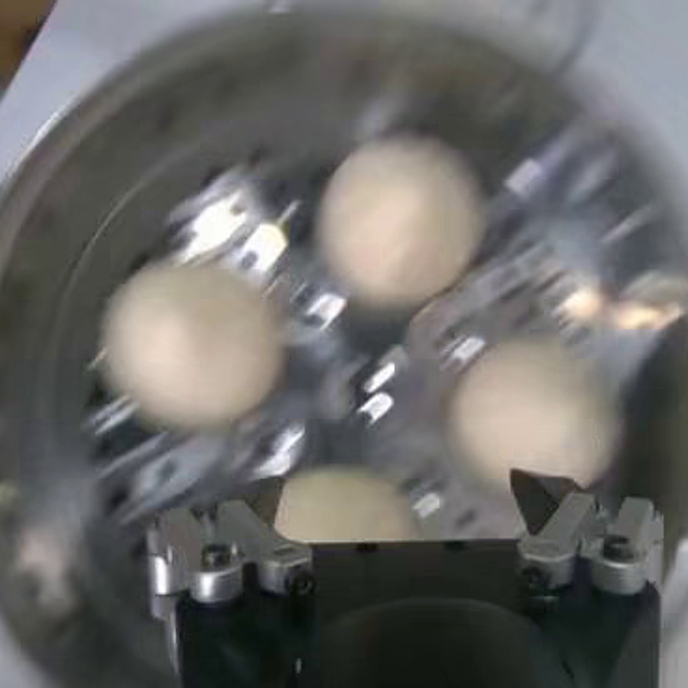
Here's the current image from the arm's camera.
Quick check: width of the baozi? No need to be exact.
=> Approx. 74 mm.
So how far is the baozi at column 193, row 344 from the steamer at column 6, row 281? No need to be exact.
=> Approx. 71 mm.
What's the distance to the baozi from the camera position? No need to be exact.
=> Approx. 252 mm.
